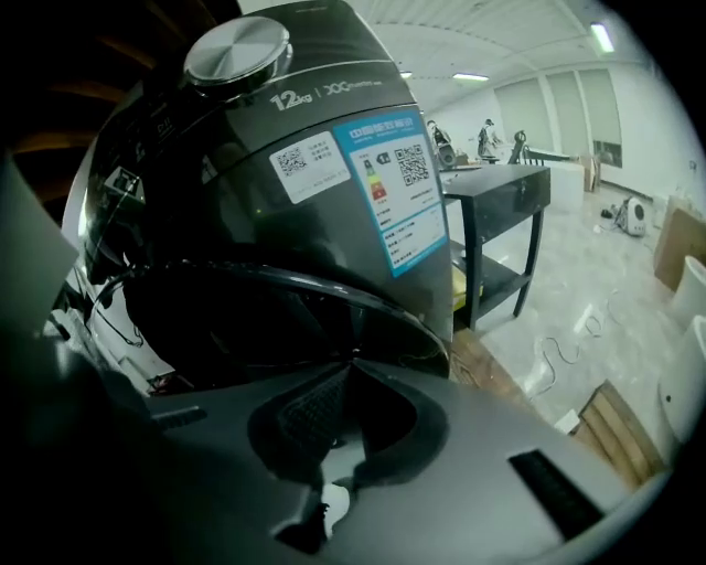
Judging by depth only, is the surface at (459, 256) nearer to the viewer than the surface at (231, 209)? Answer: No.
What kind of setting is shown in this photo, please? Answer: A large indoor room
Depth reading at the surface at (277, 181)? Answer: Approximately 3.3 inches.
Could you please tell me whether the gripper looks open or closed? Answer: Hard to tell from here
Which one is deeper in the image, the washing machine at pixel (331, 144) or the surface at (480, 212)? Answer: The surface at (480, 212).
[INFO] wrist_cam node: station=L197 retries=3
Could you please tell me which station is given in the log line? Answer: The station given in the log line is L197.
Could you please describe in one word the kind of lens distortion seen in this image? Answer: Fisheye
